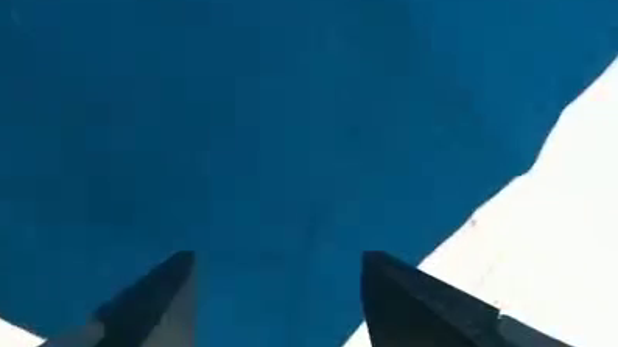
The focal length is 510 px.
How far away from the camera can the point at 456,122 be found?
15.2 cm

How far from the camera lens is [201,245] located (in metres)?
0.128

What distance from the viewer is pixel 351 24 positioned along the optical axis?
0.129 m

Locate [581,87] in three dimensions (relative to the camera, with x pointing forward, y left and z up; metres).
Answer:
(0.169, -0.083, 0.026)

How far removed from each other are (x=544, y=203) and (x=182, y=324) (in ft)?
0.447

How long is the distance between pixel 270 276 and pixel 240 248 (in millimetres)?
13

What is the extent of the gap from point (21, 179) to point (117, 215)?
0.023m

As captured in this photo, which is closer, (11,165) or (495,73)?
(11,165)

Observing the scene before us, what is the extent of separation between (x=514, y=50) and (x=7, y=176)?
0.139 meters

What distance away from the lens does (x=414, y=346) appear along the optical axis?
86mm

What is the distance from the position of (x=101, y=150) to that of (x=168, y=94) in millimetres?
20

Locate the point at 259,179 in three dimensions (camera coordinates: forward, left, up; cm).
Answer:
(12.9, 1.3, -0.2)

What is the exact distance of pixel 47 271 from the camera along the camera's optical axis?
0.363 ft

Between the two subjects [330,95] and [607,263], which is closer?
[330,95]

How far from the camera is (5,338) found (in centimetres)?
10.9

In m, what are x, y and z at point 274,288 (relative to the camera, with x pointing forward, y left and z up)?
(0.142, 0.010, -0.033)

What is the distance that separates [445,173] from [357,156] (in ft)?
0.103

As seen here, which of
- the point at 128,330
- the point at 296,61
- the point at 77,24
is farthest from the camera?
the point at 296,61

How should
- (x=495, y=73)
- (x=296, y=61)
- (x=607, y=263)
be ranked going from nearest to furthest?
1. (x=296, y=61)
2. (x=495, y=73)
3. (x=607, y=263)

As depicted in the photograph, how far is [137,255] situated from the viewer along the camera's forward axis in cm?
12.0

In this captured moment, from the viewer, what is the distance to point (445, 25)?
14.1cm

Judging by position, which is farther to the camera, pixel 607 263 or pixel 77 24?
pixel 607 263

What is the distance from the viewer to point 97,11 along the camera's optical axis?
3.98 inches
